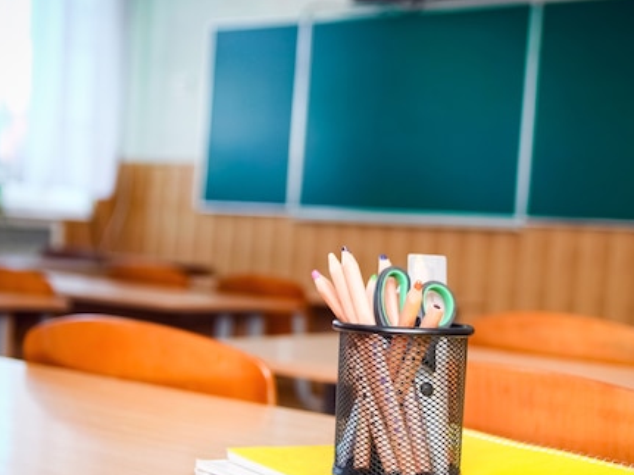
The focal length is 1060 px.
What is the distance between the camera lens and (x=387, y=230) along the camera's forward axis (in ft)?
20.0

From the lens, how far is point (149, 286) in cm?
445

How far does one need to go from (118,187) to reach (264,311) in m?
3.67

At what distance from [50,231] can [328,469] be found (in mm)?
6414

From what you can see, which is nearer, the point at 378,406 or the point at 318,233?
the point at 378,406

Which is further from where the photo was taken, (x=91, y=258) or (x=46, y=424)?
(x=91, y=258)

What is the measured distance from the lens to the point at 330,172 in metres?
6.30

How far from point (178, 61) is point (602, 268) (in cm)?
333

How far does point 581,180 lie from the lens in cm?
532

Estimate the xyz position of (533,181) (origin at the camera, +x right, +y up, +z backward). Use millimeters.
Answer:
(1121, 290, -5481)

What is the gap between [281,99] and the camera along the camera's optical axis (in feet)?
21.6

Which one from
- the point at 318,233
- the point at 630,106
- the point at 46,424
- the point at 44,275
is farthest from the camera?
the point at 318,233

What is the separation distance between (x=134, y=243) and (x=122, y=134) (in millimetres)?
767

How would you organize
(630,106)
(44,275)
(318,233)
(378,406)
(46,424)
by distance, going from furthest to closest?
1. (318,233)
2. (630,106)
3. (44,275)
4. (46,424)
5. (378,406)

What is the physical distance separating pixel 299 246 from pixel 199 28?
1722mm

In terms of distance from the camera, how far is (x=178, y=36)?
7.26 metres

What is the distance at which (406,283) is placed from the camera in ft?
3.03

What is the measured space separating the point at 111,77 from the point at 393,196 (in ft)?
7.89

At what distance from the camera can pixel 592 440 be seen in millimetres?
1152

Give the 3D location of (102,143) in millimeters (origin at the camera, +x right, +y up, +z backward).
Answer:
(-1443, 633, -7262)

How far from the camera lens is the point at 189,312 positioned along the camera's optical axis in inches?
156

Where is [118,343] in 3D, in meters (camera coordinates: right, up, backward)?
(-0.28, -0.15, -1.53)
